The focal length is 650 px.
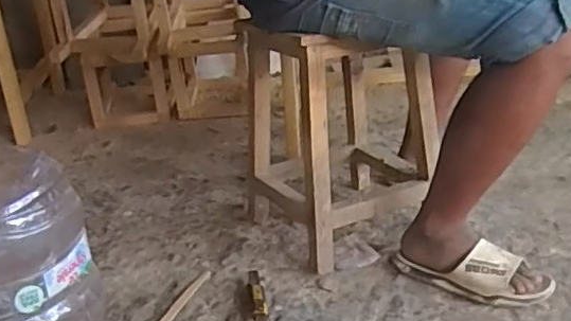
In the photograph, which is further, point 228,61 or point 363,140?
point 228,61

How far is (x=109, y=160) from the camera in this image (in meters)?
1.93

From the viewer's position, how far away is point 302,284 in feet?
4.03

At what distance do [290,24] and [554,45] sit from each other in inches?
16.55

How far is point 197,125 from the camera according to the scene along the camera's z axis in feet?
7.18

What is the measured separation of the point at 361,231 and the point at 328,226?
188 millimetres

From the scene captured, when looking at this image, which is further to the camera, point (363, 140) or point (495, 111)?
point (363, 140)

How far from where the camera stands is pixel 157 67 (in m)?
2.20

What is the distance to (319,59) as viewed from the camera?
114.1cm

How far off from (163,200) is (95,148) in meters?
0.49

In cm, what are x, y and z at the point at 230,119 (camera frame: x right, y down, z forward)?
(-18.7, -14.0, 219.7)

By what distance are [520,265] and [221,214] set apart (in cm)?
68.5

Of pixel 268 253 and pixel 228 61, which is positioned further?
pixel 228 61

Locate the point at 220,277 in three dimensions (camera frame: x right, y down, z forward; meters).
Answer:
(-0.127, 0.228, 1.270)

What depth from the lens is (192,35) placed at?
2.32 metres

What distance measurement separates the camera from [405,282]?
1.21m

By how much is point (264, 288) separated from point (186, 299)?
147mm

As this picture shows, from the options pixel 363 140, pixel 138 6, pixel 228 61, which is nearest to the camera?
pixel 363 140

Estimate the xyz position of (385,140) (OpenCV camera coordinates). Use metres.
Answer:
(0.286, -0.058, 1.886)

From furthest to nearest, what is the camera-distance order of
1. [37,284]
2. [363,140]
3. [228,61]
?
1. [228,61]
2. [363,140]
3. [37,284]

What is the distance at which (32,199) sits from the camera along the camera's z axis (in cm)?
97.0

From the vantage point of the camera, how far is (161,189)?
169.7 centimetres

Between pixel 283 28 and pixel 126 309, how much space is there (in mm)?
594
